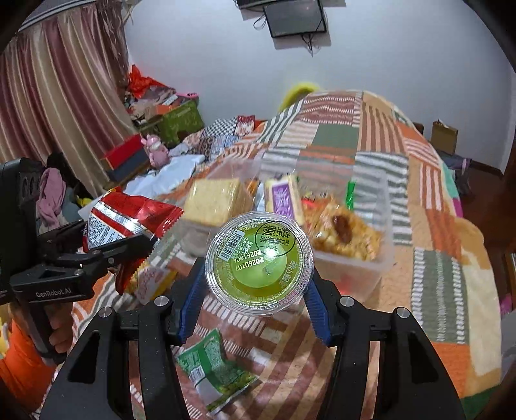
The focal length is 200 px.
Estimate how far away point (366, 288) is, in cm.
15.5
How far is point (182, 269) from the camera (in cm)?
26.1
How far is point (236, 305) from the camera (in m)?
0.09
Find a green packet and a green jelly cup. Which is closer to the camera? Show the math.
Green packet: at (212, 371), depth ≈ 12.6 cm
Green jelly cup: at (259, 262), depth ≈ 9.9 cm
Compare the depths: 9.9 < 12.6
Closer: green jelly cup
